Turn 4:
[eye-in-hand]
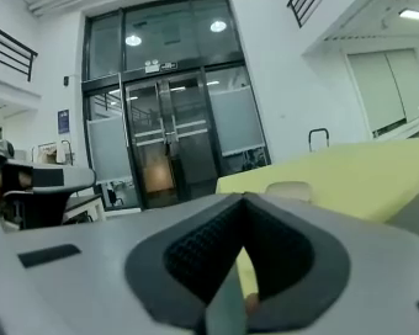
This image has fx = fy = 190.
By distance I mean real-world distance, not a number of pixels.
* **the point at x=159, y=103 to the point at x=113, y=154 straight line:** 1.41 m
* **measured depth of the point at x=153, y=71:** 3.32 m
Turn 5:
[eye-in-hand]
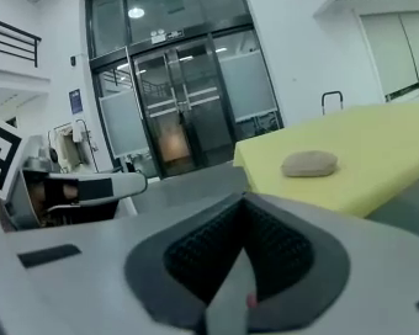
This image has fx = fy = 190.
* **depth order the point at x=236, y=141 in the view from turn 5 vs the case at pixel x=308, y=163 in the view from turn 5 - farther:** The point at x=236, y=141 in the view from turn 5
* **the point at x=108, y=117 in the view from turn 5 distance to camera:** 3.76 m
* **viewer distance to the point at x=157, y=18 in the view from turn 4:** 3.32 m
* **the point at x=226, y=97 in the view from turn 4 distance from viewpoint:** 3.48 m
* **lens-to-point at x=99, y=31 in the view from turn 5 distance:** 3.22 m
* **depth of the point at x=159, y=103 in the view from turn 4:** 3.50 m
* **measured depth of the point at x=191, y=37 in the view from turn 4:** 3.34 m
